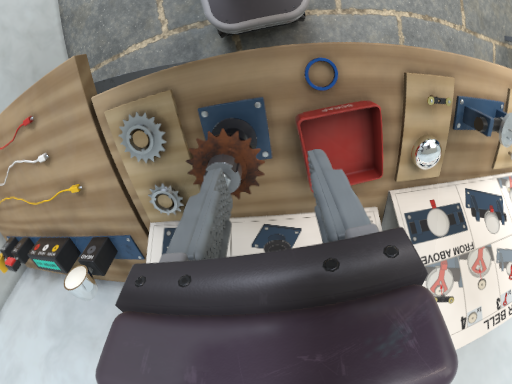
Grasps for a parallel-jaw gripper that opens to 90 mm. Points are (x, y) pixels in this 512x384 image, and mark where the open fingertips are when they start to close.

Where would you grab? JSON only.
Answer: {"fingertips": [[65, 180], [73, 196]]}

